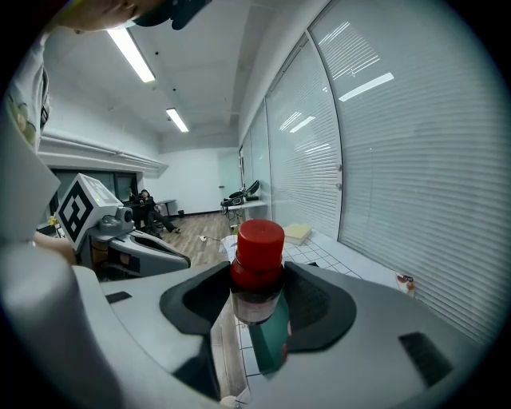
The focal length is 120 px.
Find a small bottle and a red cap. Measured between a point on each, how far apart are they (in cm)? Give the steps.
Small bottle: at (256, 268), depth ≈ 7.2 cm
Red cap: at (259, 237), depth ≈ 7.0 cm
Difference in the image plane ≈ 2.1 cm
Depth difference = 7.2 - 7.0 = 0.2 cm
Distance = √(difference in the image plane² + depth difference²) = √(2.1² + 0.2²) = 2.1 cm
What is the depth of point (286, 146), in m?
1.150
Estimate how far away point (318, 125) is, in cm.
68.9
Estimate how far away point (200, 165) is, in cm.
408.6
